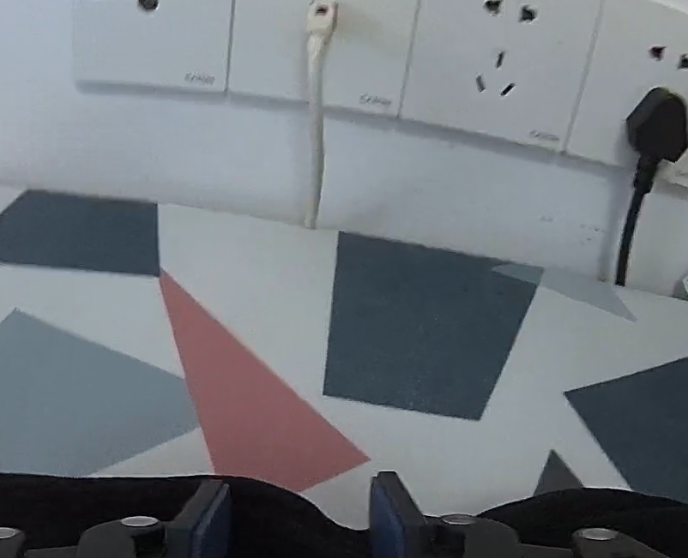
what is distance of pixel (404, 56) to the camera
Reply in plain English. It's roughly 0.316 m from the lens.
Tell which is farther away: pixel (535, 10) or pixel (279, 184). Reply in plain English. The farther one is pixel (279, 184).
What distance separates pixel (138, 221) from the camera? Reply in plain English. Maybe 0.358 m.
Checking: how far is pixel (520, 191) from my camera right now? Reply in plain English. Approximately 0.348 m.
